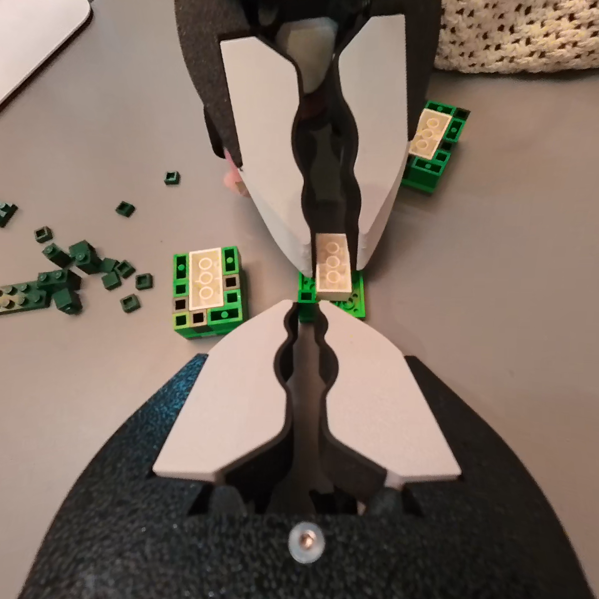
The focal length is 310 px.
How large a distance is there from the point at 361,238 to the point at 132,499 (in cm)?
12.0

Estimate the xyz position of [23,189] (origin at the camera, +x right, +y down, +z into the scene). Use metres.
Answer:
(-0.174, -0.068, 0.206)

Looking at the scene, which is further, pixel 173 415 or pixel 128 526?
pixel 173 415

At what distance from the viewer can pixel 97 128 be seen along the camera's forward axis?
226 mm

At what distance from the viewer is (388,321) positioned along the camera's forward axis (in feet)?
0.499

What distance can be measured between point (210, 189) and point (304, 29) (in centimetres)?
9.3

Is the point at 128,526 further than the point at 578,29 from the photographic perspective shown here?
No

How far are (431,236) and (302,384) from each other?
0.346 feet

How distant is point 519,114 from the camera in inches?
8.00

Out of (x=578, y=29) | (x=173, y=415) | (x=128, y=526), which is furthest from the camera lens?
(x=578, y=29)

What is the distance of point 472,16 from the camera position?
7.74 inches

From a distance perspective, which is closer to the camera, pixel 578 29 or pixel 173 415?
pixel 173 415

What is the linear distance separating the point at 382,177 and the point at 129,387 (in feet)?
0.491

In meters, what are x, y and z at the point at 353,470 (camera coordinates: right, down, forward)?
(0.012, 0.038, 0.065)

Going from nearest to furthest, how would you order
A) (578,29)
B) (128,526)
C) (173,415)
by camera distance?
(128,526) → (173,415) → (578,29)

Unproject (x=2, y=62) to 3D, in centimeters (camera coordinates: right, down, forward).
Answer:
(-22.5, -17.7, 25.7)

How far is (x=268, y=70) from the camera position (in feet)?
0.403

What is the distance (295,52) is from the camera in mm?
141

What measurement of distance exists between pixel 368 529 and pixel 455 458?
27 mm

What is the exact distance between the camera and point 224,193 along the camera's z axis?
0.637 feet

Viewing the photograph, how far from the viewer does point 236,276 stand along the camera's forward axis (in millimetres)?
150

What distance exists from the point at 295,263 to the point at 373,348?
2.51 inches

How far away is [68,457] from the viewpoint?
5.32 inches
